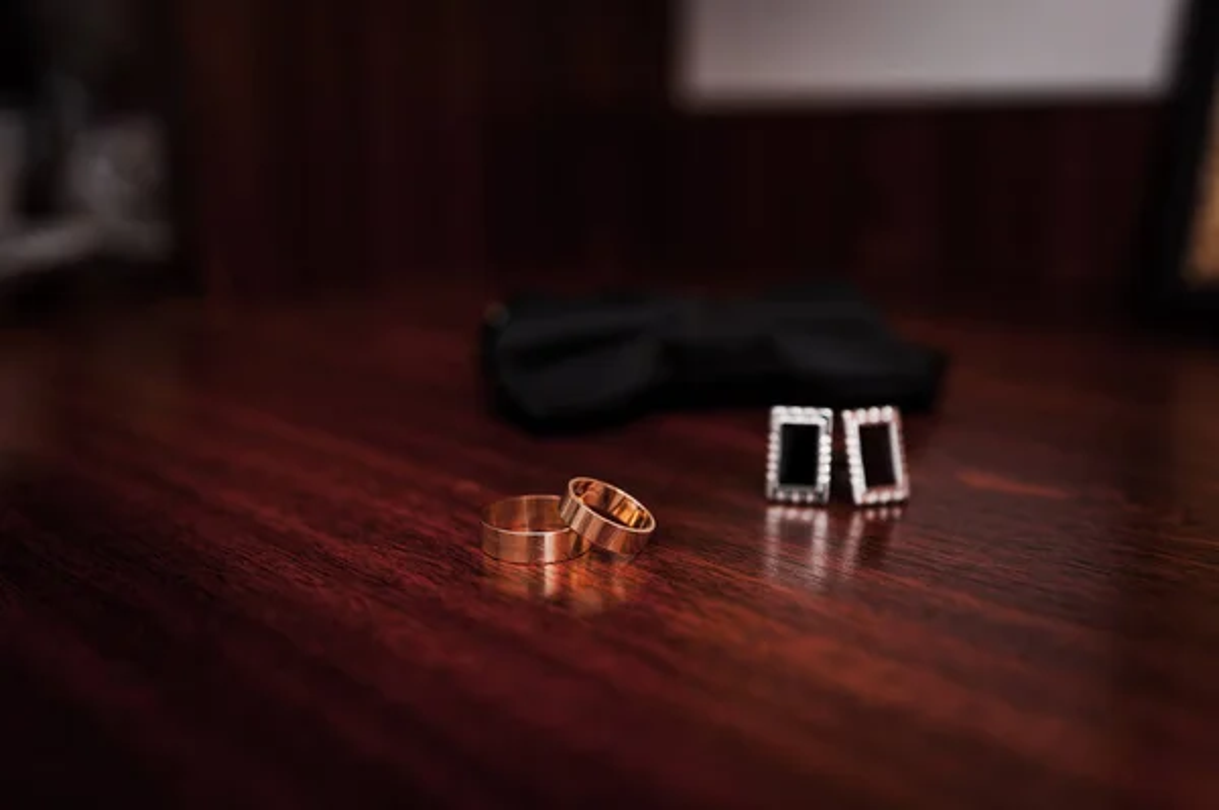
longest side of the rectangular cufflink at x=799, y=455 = 2.0 cm
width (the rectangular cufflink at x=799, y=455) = 1.3 cm
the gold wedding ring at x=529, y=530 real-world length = 2.1 cm
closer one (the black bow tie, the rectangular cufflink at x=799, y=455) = the rectangular cufflink
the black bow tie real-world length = 11.8 cm
